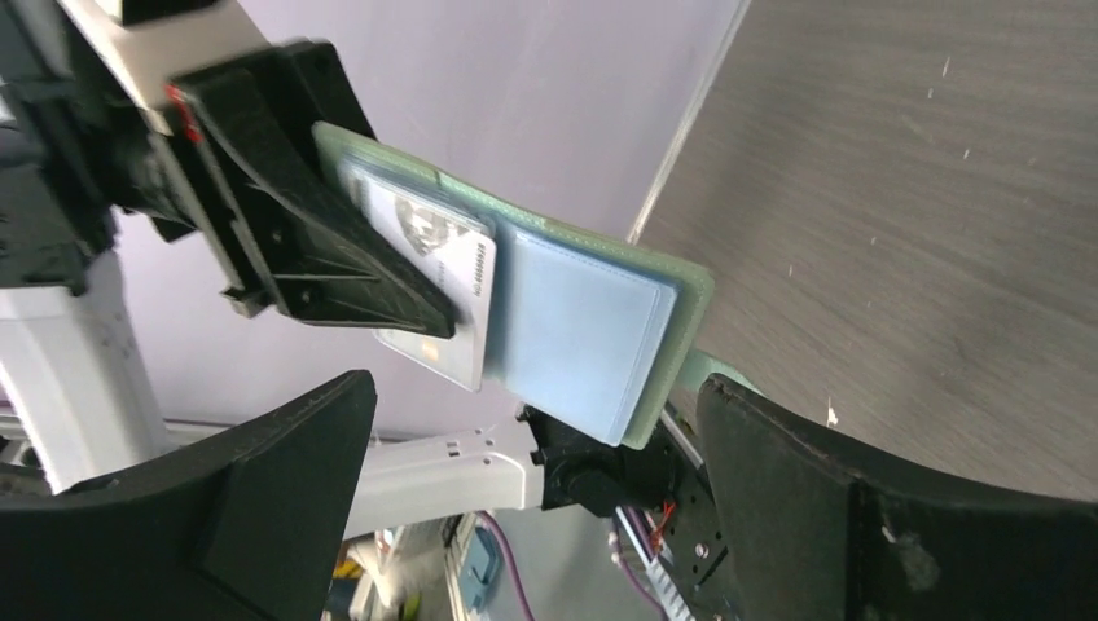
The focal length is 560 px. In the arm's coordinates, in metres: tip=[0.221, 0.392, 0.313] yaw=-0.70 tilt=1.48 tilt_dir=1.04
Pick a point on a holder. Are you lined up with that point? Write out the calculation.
Holder: pixel (583, 324)
Where the gripper would land, going straight down: (1066, 490)
Offset right in the image ≈ -0.020 m
Offset up in the image ≈ 0.035 m
Image right, in the arm's axes = (cos(yaw), sin(yaw)) = (cos(-0.70), sin(-0.70)) = (0.765, -0.644)
Image up, in the arm's axes = (-sin(yaw), cos(yaw)) = (0.644, 0.765)
Move = offset right * image right + offset up * image up = -0.020 * (0.765, -0.644) + 0.035 * (0.644, 0.765) = (0.007, 0.040) m
New position = tip + move = (0.221, 0.392) + (0.007, 0.040) = (0.228, 0.432) m
Length of the move = sqrt(0.007^2 + 0.040^2) = 0.041 m
Lined up (within 0.02 m)? 0.041 >= 0.02, so no
